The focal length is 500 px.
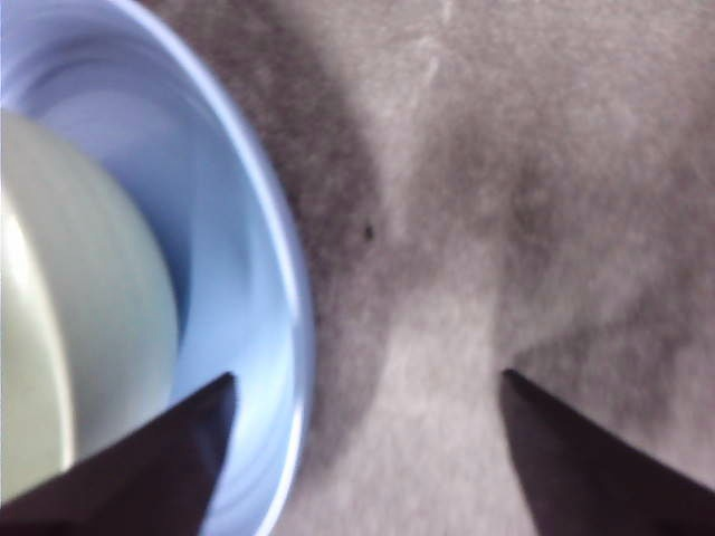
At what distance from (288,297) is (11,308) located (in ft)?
0.460

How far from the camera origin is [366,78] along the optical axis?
0.130m

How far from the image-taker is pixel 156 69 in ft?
0.489

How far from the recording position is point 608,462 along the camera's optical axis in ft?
0.262

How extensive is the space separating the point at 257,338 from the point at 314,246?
0.037 meters

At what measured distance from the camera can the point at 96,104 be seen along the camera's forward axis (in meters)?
0.177

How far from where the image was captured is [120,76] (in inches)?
6.51

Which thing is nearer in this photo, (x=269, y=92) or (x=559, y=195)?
(x=559, y=195)

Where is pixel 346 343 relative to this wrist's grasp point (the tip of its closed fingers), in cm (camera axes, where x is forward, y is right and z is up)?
(2.4, -0.7, 0.7)

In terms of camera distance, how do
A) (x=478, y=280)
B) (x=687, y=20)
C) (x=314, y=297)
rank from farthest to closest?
(x=314, y=297) > (x=478, y=280) > (x=687, y=20)

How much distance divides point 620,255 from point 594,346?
0.072 feet

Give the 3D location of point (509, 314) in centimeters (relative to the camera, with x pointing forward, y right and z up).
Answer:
(12.4, 3.5, -1.2)

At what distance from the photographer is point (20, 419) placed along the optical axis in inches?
7.22

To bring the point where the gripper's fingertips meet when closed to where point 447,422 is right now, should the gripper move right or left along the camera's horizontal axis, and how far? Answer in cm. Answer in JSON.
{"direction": "right", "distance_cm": 2.1}

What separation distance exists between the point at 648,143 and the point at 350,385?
0.322 feet

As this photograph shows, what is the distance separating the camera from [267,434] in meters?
0.159

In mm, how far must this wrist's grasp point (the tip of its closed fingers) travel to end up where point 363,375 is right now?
23

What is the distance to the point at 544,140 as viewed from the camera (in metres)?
0.114

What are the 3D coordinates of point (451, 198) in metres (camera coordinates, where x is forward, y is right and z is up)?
(0.125, 0.021, 0.017)

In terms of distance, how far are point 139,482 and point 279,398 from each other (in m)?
0.077

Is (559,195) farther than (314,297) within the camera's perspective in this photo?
No

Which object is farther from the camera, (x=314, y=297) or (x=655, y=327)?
(x=314, y=297)

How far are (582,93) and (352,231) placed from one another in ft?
0.214

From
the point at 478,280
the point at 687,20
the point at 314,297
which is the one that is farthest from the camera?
the point at 314,297

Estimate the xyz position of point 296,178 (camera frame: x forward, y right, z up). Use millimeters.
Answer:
(145, -20, 26)

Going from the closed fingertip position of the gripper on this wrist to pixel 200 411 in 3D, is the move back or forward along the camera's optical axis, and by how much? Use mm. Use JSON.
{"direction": "back", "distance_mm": 22}

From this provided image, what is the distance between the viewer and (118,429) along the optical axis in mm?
122
